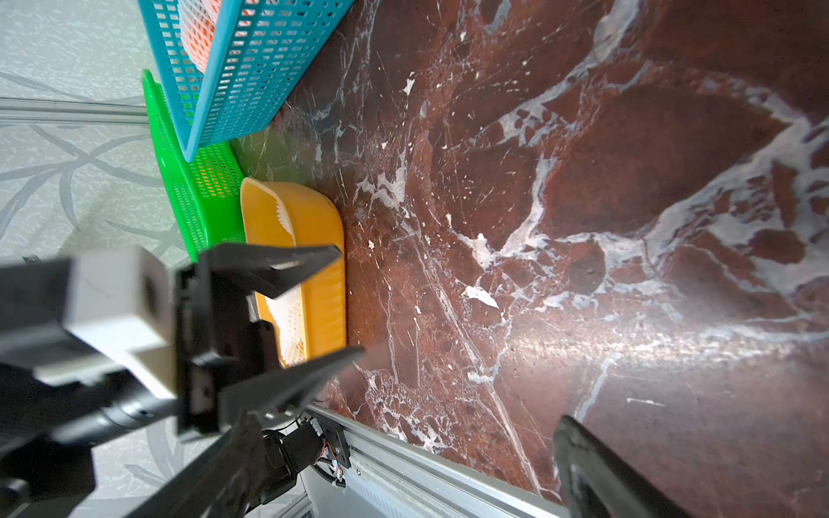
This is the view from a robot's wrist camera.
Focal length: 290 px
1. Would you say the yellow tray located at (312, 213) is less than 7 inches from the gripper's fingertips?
No
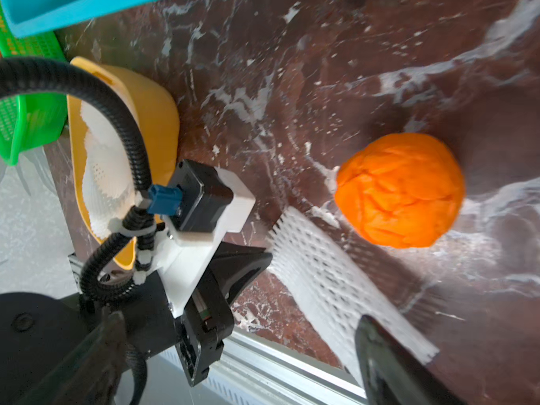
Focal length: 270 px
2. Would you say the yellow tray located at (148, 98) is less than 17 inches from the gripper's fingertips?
Yes
